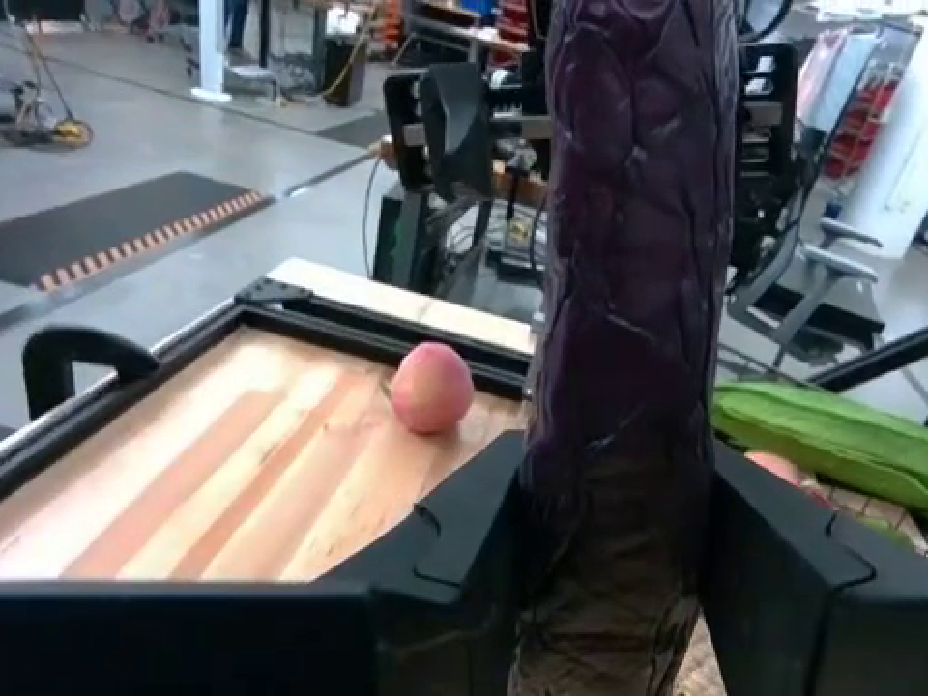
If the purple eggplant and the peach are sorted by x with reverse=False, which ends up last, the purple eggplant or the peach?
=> the purple eggplant
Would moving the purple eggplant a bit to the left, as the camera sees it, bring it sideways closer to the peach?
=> yes
